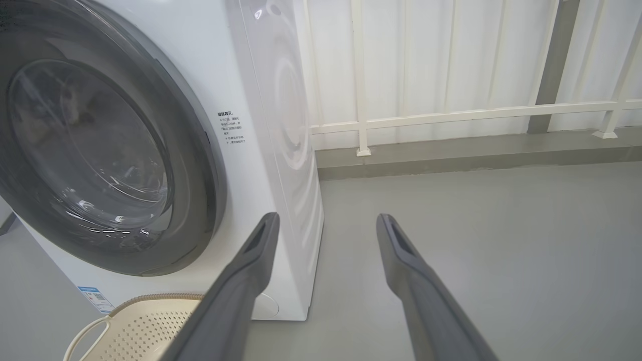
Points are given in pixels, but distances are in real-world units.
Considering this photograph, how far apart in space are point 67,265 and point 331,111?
1151 mm

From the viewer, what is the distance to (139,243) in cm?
45.9

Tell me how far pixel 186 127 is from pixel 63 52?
19.2cm

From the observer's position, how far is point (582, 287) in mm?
555

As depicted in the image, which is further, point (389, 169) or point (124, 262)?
point (389, 169)

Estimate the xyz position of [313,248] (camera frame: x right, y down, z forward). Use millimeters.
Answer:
(-11, 142, 715)

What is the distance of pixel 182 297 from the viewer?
545 millimetres

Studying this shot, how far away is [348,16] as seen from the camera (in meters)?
1.06

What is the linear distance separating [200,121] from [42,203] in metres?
0.41

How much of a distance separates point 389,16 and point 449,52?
313 millimetres

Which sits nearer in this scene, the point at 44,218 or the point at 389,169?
the point at 44,218

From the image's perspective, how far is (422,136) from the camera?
1.33 meters

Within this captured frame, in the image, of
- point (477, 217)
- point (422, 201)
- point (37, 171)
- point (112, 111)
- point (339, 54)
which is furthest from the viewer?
point (339, 54)

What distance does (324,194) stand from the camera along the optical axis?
3.754ft

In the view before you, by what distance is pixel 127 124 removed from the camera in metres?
0.37

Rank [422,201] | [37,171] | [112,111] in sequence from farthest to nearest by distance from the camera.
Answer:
1. [422,201]
2. [37,171]
3. [112,111]

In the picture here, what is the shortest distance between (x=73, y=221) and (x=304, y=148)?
517mm

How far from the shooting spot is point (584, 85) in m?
1.01

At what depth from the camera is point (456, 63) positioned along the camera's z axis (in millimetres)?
1099

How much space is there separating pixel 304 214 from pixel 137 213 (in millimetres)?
347

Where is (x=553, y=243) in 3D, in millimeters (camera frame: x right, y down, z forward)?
(693, 127, 689)

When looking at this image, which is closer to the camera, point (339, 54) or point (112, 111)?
point (112, 111)

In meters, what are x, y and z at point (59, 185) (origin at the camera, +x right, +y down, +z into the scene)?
(-0.509, -0.030, 0.472)
